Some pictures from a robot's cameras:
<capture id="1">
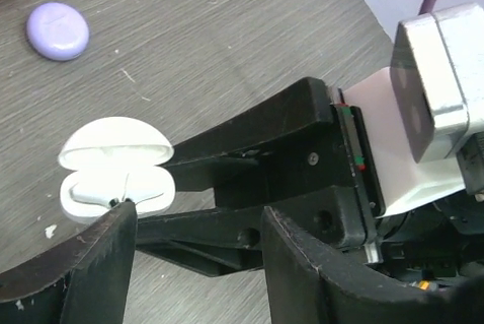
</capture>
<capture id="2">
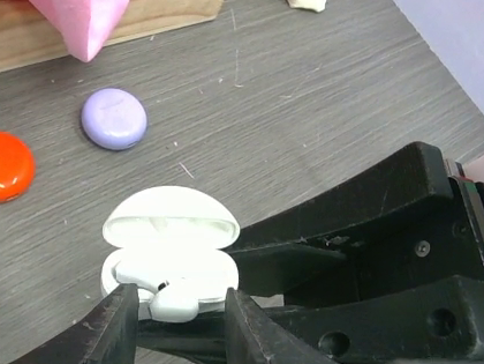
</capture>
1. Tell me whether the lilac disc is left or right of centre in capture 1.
left
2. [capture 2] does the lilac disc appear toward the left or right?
left
